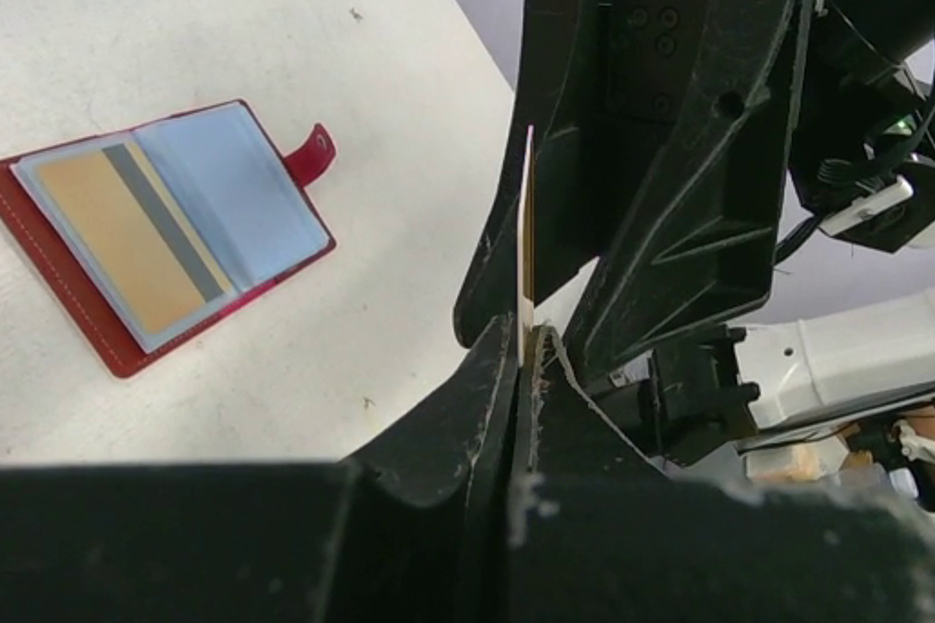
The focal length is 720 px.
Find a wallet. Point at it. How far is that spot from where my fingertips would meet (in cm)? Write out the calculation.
Where the fingertips would meet: at (524, 337), depth ≈ 14.9 cm
Wallet: at (158, 224), depth ≈ 33.7 cm
Ahead = object depth - fingertip depth = 33.7 - 14.9 = 18.8 cm
Right of the fingertips ≈ -18.0 cm
Down from the fingertips ≈ -3.2 cm
Straight-line distance = √(ahead² + right² + down²) = √(18.8² + (-18.0)² + (-3.2)²) = 26.2 cm
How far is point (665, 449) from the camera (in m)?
0.530
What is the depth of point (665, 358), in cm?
53.9
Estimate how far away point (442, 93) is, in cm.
62.3
